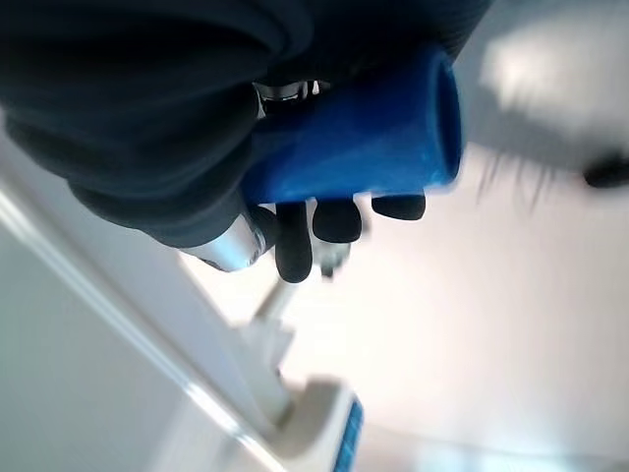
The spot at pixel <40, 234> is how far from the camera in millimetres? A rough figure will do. about 127 mm
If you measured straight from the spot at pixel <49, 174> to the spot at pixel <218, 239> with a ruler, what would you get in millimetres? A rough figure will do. about 87 mm
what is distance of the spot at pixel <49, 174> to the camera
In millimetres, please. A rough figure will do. about 123 mm
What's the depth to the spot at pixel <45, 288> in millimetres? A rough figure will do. about 136 mm
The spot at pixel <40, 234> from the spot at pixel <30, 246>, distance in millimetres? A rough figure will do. about 7 mm
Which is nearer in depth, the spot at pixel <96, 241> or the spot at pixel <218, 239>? the spot at pixel <218, 239>
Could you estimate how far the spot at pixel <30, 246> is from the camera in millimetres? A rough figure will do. about 128 mm
